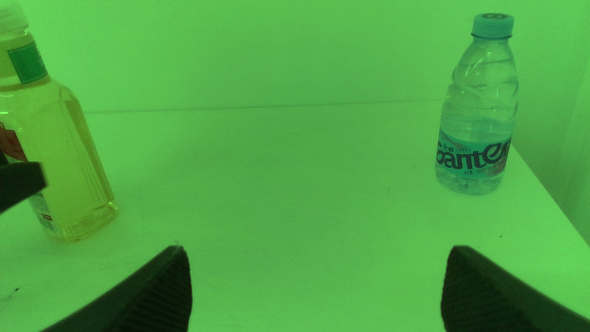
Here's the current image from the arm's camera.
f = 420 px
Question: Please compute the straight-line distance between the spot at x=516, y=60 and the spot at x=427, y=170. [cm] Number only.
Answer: 24.4

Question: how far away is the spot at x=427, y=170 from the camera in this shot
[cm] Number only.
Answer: 46.3

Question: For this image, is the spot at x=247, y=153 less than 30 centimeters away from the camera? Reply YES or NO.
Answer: NO.

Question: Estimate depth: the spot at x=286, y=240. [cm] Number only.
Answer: 37.5

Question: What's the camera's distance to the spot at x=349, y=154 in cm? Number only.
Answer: 49.9

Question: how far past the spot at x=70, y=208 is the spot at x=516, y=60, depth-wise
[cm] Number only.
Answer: 20.3

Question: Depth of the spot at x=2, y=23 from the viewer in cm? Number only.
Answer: 29.8

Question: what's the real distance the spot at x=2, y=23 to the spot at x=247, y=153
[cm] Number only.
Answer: 27.5

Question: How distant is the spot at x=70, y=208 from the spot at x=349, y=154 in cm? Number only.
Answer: 29.8

